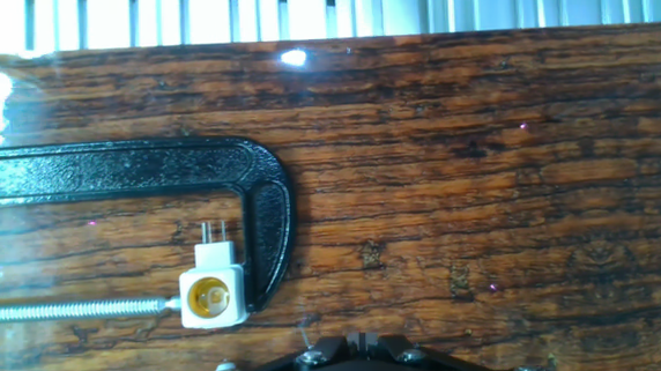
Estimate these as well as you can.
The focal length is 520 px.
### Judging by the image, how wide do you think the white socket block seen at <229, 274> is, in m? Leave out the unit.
0.042

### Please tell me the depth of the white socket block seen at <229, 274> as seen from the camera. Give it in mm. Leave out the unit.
378

